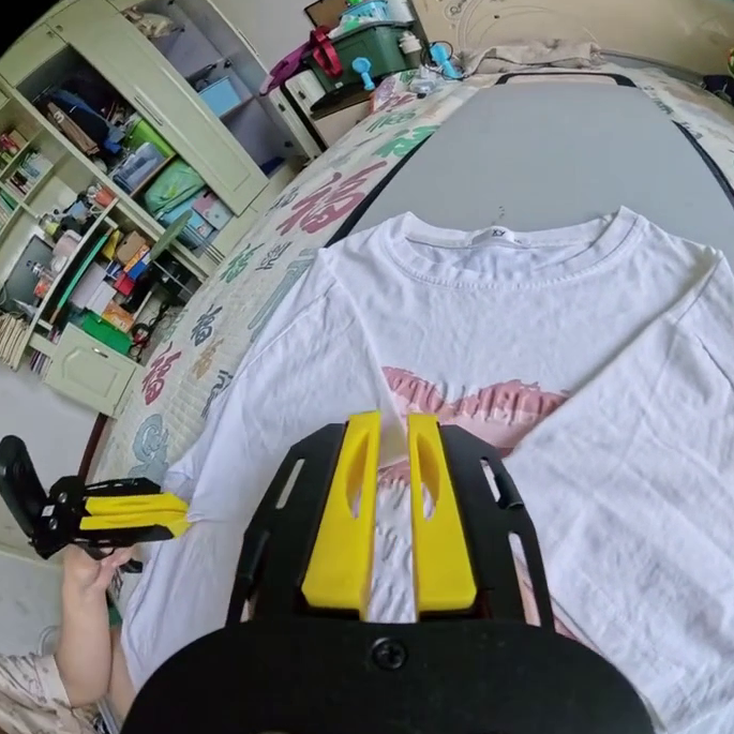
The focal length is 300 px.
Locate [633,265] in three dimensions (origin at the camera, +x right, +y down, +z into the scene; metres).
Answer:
(0.237, -0.107, 0.209)

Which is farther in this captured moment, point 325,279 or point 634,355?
point 325,279

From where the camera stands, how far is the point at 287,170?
261.4 centimetres

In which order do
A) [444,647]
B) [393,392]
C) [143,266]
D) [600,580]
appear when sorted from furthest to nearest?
1. [143,266]
2. [393,392]
3. [600,580]
4. [444,647]

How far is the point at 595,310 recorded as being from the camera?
207mm

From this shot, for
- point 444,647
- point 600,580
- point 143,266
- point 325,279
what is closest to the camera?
point 444,647

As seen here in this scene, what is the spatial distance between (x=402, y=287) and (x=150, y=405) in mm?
546

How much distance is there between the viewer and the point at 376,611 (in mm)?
165

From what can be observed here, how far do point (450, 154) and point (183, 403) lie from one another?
2.036 ft

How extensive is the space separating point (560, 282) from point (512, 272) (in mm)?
46

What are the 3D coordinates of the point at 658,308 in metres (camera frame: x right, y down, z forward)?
(0.233, -0.062, 0.179)

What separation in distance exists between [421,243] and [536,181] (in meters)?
0.186

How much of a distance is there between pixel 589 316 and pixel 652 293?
6.9cm

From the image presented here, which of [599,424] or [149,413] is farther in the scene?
[149,413]

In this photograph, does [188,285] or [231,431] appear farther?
[188,285]

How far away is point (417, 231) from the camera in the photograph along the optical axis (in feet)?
1.193

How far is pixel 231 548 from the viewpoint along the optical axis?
0.258 metres

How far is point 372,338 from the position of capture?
301 millimetres

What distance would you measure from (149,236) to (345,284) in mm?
2487

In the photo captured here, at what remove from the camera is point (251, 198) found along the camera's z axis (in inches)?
97.37

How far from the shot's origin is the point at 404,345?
0.911ft

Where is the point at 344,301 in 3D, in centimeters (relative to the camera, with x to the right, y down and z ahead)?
(-2.6, -7.5, 34.9)

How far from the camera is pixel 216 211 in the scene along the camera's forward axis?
2.360m
